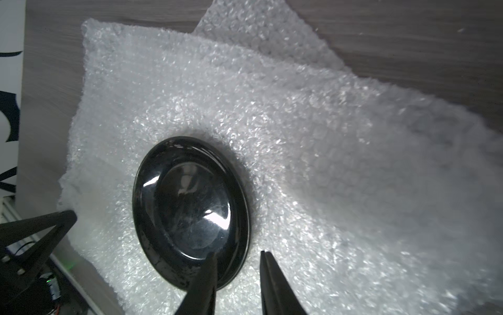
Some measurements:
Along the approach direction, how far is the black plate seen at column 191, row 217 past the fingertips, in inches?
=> That'd be 3 inches.
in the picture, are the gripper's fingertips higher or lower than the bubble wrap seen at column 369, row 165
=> In the picture, the gripper's fingertips appear lower than the bubble wrap seen at column 369, row 165.
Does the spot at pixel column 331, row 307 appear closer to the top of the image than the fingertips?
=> No.
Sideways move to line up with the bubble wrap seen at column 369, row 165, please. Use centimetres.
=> That's 9 centimetres right.
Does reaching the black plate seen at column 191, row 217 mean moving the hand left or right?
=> Left, no doubt.
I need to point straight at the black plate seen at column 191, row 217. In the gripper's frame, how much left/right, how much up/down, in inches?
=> Shift 2 inches left and 2 inches down.
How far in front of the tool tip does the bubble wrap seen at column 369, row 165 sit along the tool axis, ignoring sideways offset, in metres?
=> The bubble wrap seen at column 369, row 165 is 0.05 metres ahead.
